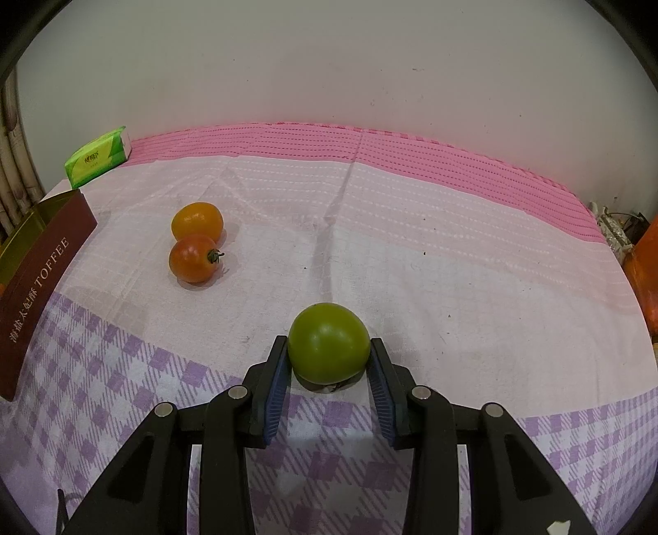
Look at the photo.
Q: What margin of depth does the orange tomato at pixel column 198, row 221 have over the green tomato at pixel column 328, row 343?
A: 2.2 inches
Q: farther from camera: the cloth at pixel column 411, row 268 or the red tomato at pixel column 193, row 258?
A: the cloth
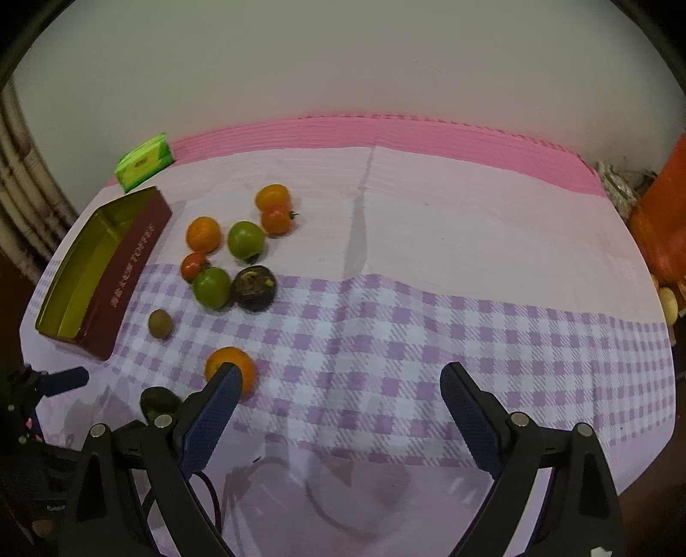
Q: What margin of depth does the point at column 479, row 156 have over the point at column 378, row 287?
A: 5.3 inches
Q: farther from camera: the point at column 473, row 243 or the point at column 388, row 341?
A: the point at column 473, row 243
